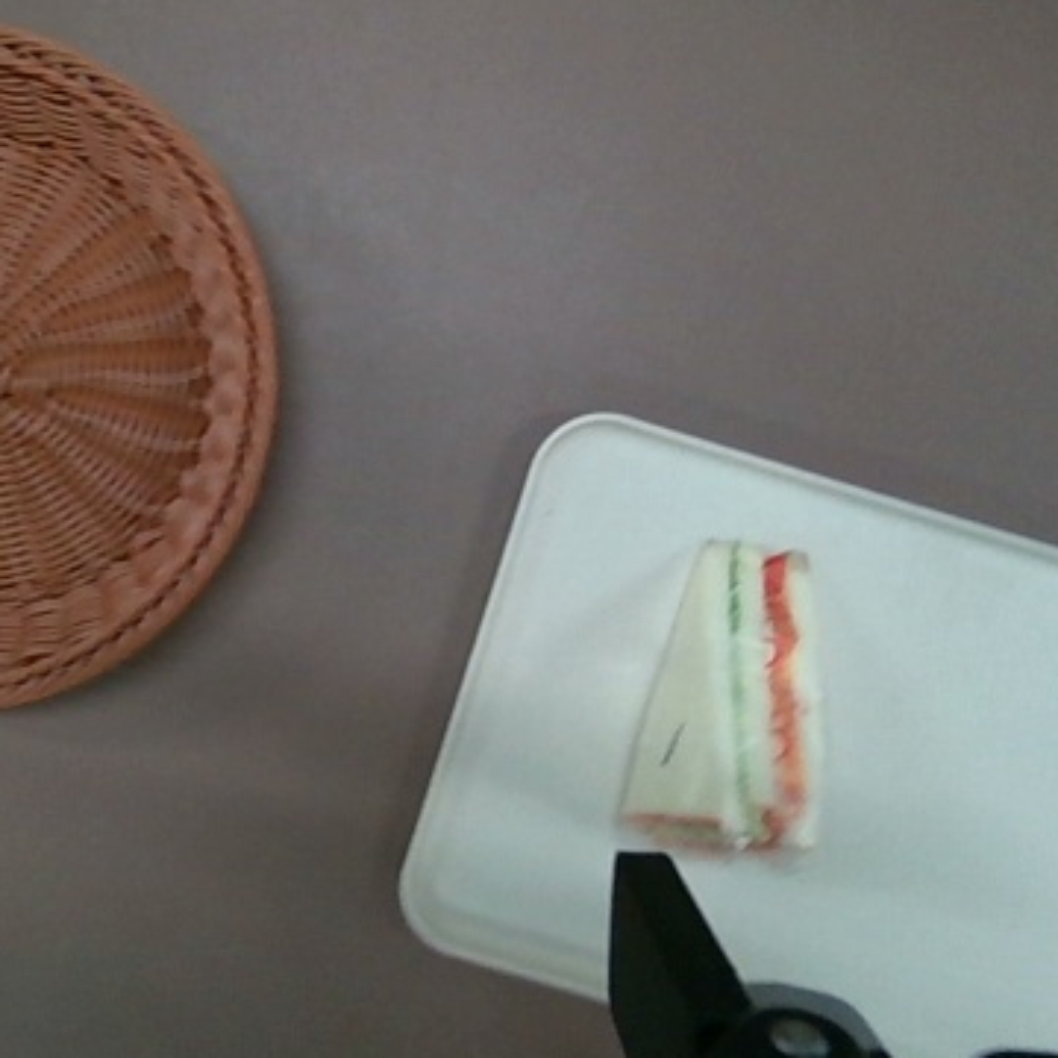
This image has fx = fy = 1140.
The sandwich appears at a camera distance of 0.522 meters.
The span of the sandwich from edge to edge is 0.073 meters.
